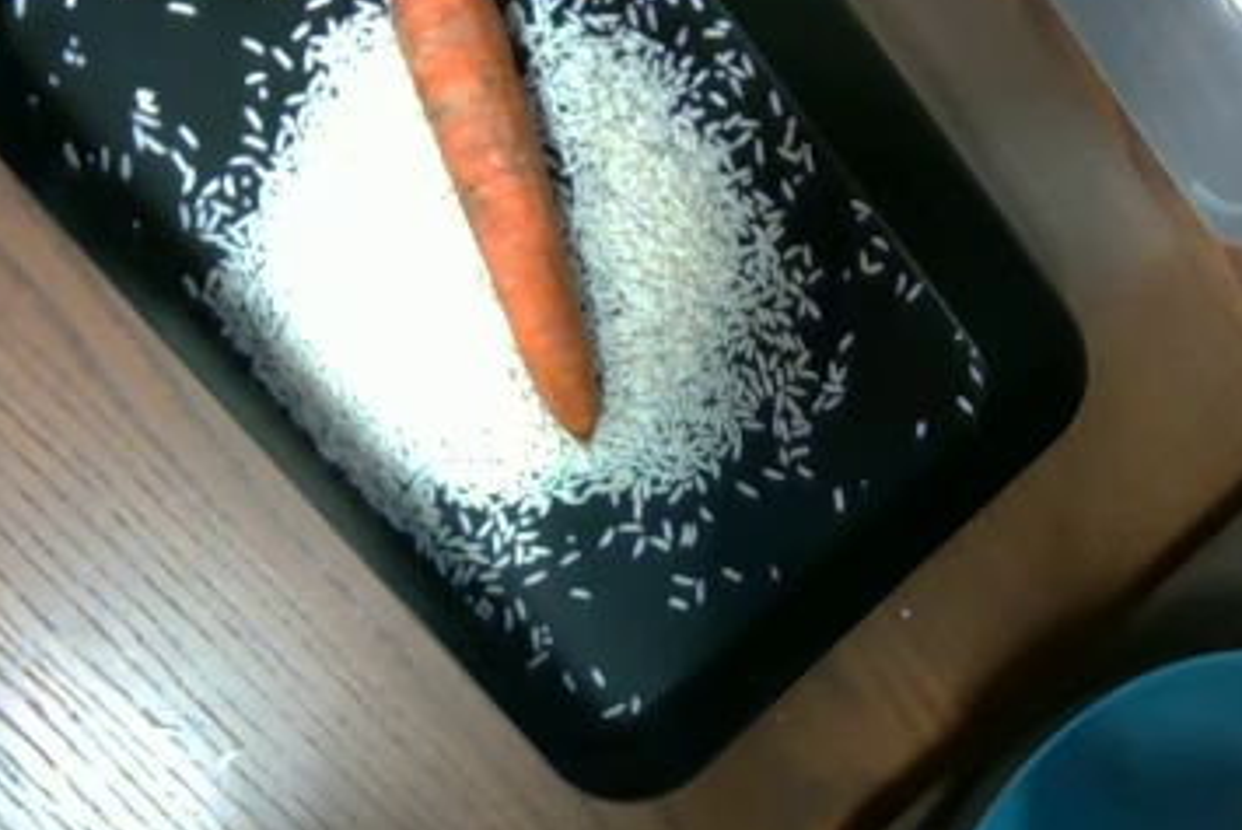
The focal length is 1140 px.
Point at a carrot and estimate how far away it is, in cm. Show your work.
Location: (449, 19)
Edges: (464, 207), (546, 176)
Size in pixels = sqrt((546 - 464)^2 + (207 - 176)^2) = 88 px
Physical size: about 2.3 cm
Distance from the camera = focal length * physical size / size in pixels = 1140 * 2.3 / 88 = 29.8 cm
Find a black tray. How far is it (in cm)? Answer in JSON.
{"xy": [984, 344], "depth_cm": 34.2}
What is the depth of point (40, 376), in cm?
28.6
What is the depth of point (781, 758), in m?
0.339
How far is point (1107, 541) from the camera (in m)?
0.362
